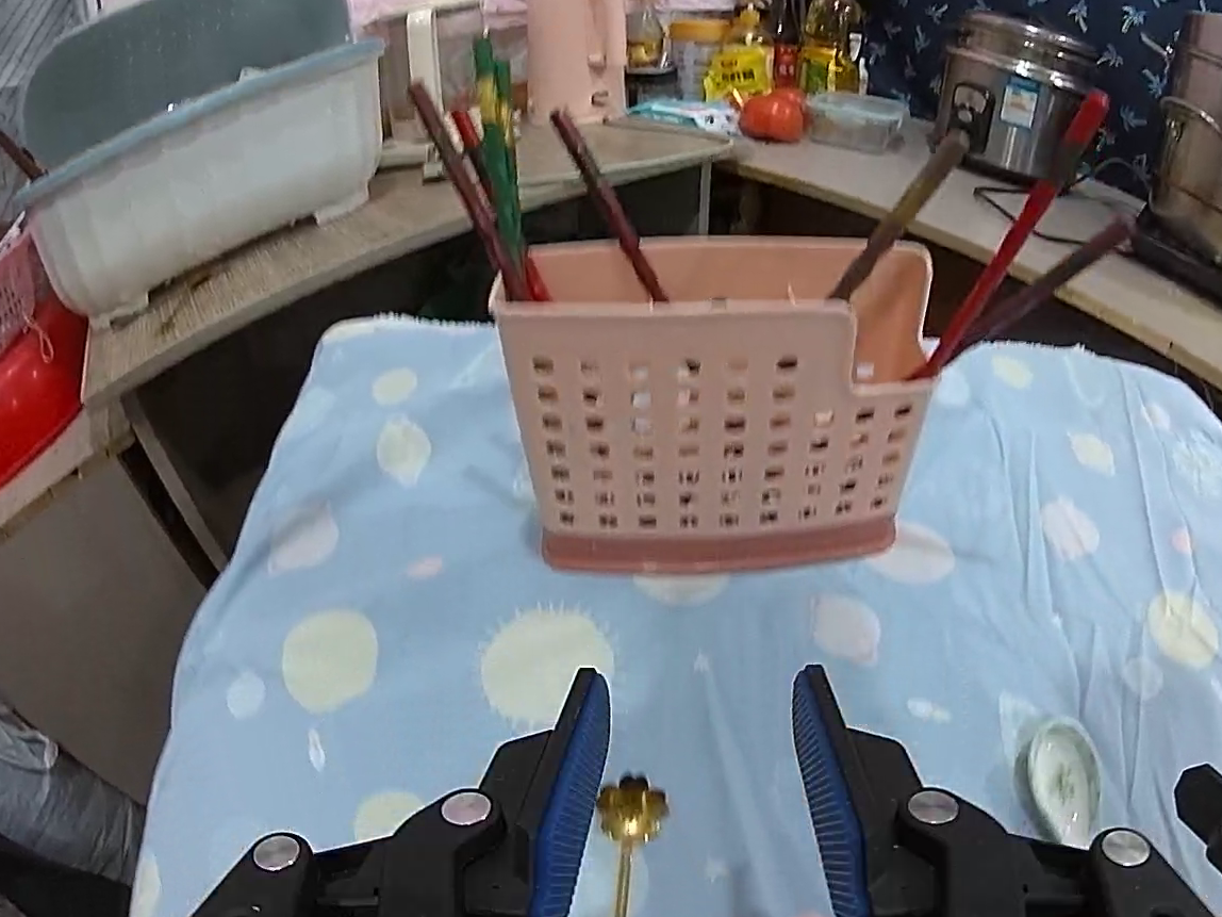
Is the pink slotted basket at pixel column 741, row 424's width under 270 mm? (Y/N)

Y

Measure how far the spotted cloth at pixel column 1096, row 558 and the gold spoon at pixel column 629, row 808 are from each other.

approximately 289 mm

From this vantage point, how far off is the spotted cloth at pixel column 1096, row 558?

approximately 330 mm

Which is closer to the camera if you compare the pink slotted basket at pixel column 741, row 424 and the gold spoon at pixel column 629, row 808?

the gold spoon

